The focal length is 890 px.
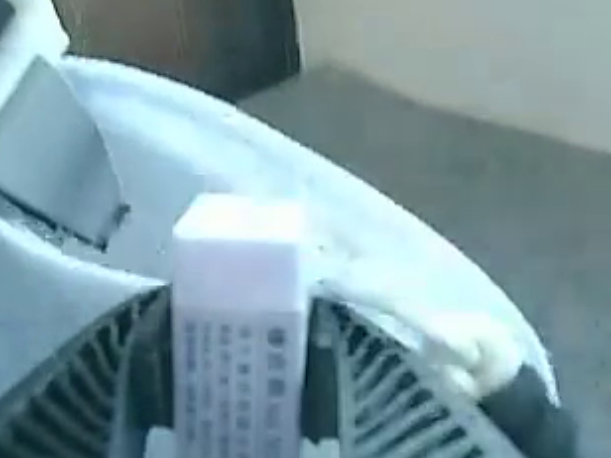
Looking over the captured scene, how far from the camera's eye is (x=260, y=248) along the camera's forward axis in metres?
0.117

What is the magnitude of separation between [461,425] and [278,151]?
0.362 feet

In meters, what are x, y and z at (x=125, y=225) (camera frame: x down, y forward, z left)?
(-0.001, 0.218, 0.044)

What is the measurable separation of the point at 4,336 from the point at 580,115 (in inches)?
14.96

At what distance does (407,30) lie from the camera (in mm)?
691

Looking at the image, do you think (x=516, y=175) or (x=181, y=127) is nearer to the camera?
(x=181, y=127)

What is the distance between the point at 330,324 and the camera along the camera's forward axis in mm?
125

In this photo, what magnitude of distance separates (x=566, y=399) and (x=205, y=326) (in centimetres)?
29.2

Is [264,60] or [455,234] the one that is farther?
[264,60]

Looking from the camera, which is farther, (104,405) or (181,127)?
(181,127)

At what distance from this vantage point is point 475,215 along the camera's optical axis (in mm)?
524

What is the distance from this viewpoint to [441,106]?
2.243 feet

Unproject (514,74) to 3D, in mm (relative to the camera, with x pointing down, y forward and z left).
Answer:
(-108, 620, -146)

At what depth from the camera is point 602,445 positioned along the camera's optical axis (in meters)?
0.355

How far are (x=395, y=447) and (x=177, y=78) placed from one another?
0.721 meters

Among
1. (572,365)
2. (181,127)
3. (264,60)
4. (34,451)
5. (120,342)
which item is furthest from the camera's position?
(264,60)

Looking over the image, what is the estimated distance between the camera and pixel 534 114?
24.33 inches

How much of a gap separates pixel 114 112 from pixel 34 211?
0.108 ft

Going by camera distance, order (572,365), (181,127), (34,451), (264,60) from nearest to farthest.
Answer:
(34,451) → (181,127) → (572,365) → (264,60)

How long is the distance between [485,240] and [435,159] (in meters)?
0.113

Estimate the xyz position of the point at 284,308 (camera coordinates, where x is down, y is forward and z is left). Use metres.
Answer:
(0.010, 0.119, 0.003)

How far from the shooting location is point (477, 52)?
63.9cm

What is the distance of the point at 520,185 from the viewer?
54.9cm
